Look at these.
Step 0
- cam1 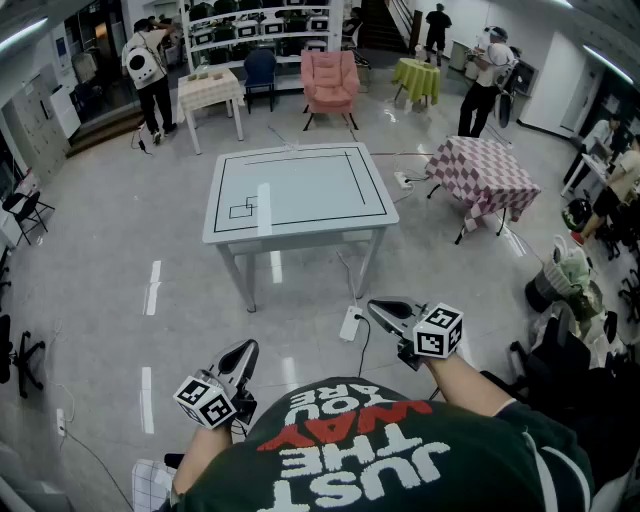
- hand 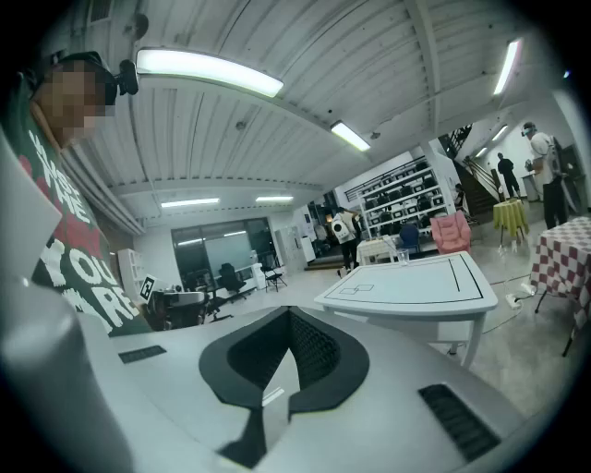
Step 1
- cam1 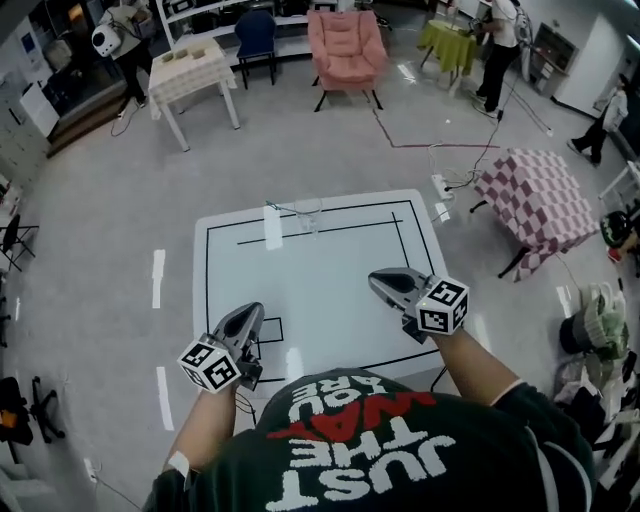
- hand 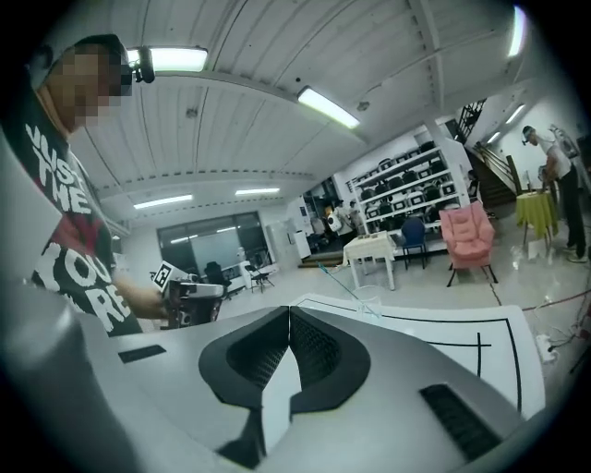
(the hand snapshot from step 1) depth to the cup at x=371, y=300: 0.31 m
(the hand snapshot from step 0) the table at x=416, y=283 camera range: 0.52 m
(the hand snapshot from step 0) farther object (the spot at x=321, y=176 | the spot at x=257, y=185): the spot at x=321, y=176
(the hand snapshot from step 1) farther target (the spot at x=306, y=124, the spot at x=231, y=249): the spot at x=231, y=249
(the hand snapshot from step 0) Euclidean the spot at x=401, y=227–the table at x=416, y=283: 3.22 m
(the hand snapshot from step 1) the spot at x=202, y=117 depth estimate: 1.29 m
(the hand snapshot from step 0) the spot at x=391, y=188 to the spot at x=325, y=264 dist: 3.22 m
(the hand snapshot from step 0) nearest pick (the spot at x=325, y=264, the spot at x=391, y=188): the spot at x=391, y=188
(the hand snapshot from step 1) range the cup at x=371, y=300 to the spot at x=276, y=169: 3.59 m
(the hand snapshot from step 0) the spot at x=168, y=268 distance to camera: 3.19 m
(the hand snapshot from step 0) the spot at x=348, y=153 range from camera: 3.02 m
